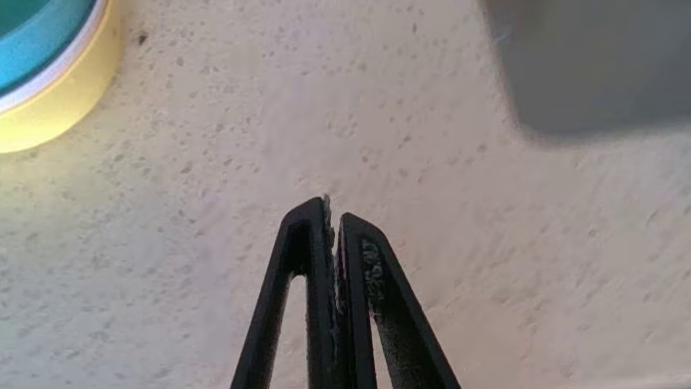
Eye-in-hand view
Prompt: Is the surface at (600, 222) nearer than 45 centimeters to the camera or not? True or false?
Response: True.

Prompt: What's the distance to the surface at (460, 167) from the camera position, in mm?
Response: 275

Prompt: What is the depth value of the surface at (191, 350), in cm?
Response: 24.0

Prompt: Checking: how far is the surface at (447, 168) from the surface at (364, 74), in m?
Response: 0.055

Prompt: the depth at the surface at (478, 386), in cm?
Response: 24.2

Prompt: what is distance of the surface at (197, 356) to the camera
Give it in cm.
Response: 23.9

